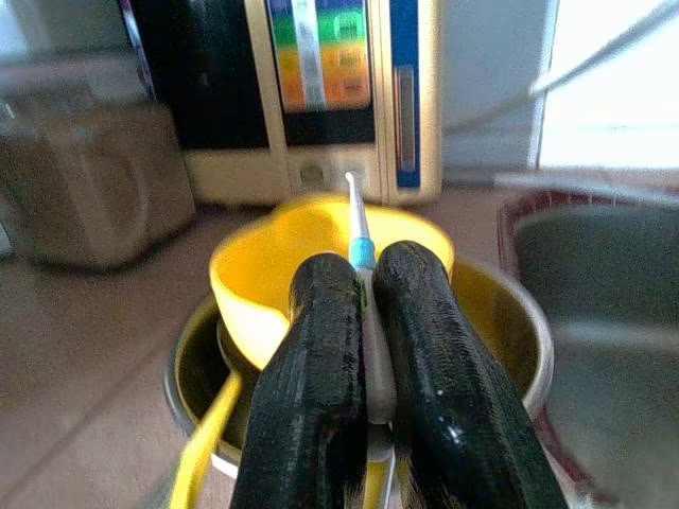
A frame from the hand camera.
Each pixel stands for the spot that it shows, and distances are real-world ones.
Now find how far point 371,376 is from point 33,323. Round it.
approximately 29 cm
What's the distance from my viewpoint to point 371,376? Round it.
approximately 7 cm
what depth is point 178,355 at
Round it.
approximately 18 cm
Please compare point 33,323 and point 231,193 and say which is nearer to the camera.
point 33,323
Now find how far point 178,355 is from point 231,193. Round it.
approximately 22 cm
